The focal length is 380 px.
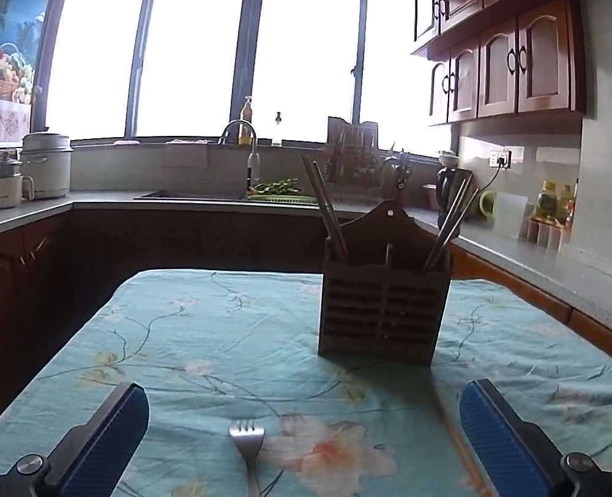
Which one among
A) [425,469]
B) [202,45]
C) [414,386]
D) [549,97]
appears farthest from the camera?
[202,45]

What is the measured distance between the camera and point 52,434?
0.845 ft

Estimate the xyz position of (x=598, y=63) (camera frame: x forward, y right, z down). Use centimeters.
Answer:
(93.2, 98.1, -64.6)

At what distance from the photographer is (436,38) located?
6.043 ft

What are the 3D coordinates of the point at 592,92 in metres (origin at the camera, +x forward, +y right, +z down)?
(0.999, 0.980, -0.558)

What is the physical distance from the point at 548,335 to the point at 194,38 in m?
2.17

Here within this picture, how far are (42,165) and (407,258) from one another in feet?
5.40

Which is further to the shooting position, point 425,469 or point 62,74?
point 62,74

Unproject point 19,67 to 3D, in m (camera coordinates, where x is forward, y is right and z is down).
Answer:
(1.702, -1.705, -1.136)

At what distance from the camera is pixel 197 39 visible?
1921 mm

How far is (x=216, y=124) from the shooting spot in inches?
79.91

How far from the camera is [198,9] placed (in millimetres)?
1881

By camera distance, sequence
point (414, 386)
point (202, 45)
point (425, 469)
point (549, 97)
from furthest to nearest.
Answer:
point (202, 45) → point (549, 97) → point (414, 386) → point (425, 469)

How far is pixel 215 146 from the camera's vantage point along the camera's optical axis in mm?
1946

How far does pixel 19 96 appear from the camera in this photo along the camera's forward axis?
177.4 cm

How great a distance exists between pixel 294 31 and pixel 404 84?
2.476 ft

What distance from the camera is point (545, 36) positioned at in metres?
1.17

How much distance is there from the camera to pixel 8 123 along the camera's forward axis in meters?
1.72

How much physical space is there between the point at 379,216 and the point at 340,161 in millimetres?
1579

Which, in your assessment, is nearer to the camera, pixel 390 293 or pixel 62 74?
pixel 390 293

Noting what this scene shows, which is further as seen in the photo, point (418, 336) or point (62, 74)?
point (62, 74)

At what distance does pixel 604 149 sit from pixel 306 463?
1.29 m

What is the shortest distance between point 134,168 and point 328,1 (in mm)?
1497
